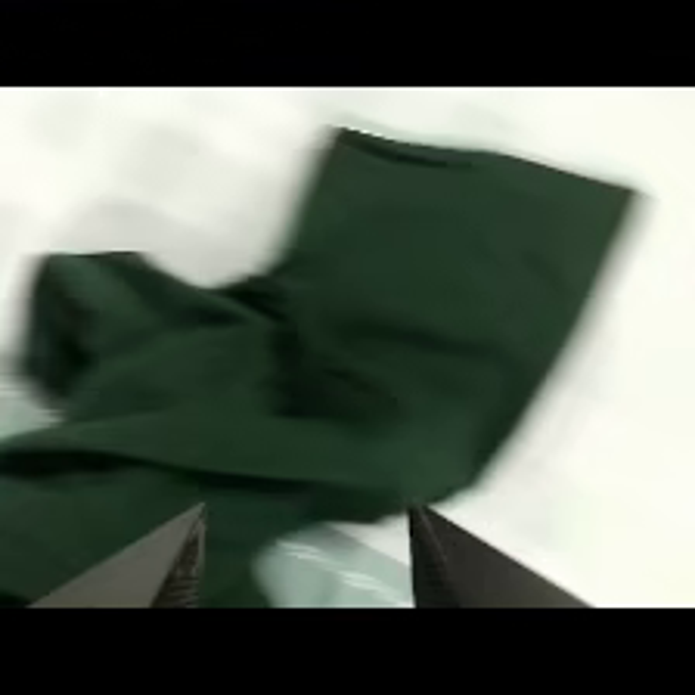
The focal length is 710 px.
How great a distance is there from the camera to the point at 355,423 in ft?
1.213

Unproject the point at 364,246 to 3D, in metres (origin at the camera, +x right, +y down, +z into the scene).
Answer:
(0.034, -0.075, 0.382)

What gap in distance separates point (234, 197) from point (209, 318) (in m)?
0.077

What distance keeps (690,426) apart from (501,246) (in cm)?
13.0

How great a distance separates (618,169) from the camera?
36.4cm

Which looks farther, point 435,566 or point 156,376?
point 156,376

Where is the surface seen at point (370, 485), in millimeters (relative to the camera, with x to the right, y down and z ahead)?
(35, 50, 359)

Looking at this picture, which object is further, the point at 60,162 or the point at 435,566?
the point at 60,162

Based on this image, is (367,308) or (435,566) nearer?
(435,566)

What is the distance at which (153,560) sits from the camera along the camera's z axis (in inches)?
6.06

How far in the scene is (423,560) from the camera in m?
0.178

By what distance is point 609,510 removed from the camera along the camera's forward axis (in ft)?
1.185

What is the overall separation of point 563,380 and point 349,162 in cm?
16.4

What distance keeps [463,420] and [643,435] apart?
8.9 centimetres

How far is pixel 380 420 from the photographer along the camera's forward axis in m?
0.368

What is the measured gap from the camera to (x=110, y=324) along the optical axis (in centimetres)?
37.9

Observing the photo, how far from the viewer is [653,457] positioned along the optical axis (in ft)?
1.172

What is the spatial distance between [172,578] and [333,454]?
0.208m

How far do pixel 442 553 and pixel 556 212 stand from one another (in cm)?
26.4

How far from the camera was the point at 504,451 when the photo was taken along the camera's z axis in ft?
1.228

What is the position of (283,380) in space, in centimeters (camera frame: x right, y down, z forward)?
(-1.0, -0.3, 37.8)
